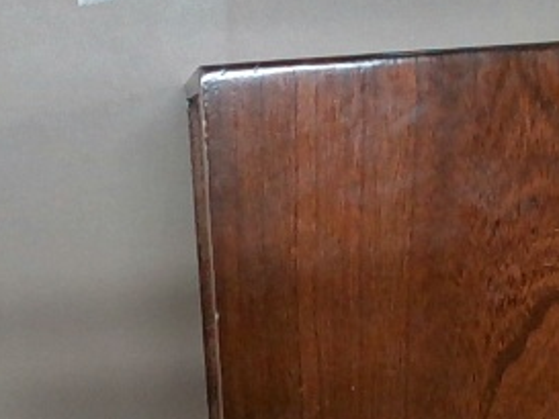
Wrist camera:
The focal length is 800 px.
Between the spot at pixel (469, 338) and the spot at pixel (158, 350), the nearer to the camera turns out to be the spot at pixel (469, 338).
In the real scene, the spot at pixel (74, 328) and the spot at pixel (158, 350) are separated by 2.5 inches, point to point.
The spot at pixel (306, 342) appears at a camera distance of 14.6 inches.
